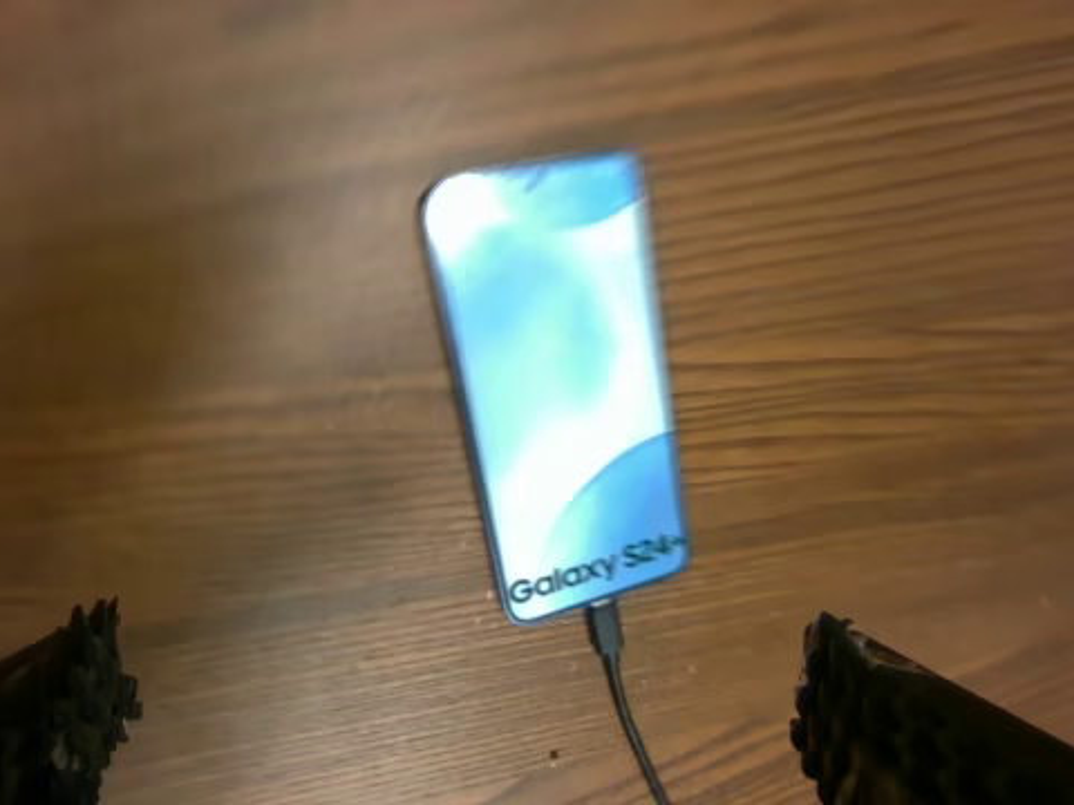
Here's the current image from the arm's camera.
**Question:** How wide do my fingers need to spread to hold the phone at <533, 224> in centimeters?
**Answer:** Around 7.6 cm

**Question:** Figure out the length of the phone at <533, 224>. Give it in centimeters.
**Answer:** Around 15.8 cm

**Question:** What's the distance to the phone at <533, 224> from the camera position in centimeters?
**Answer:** Around 23.9 cm

